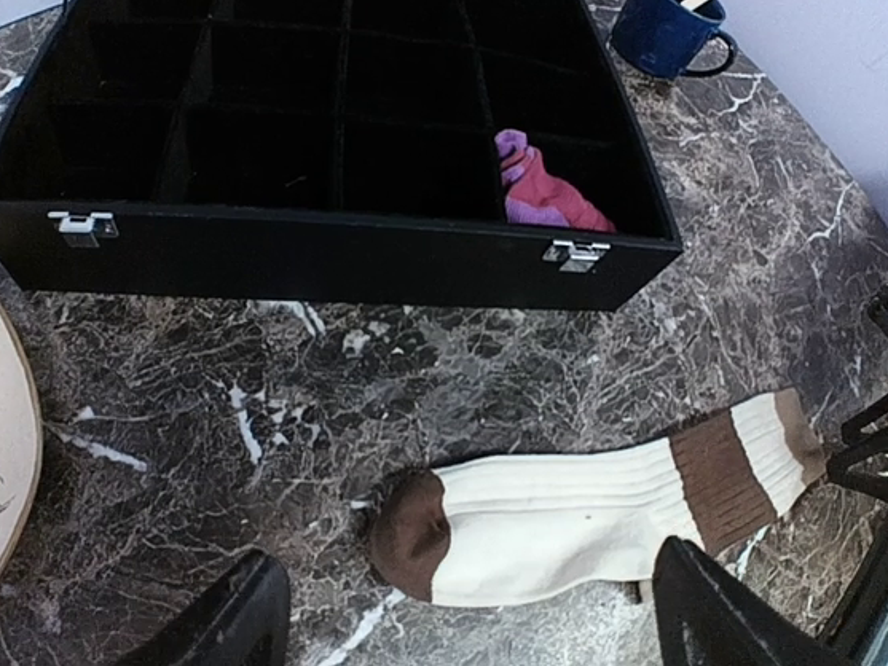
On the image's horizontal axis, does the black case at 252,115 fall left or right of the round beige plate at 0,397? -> Right.
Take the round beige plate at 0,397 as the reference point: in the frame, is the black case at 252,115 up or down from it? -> Up.
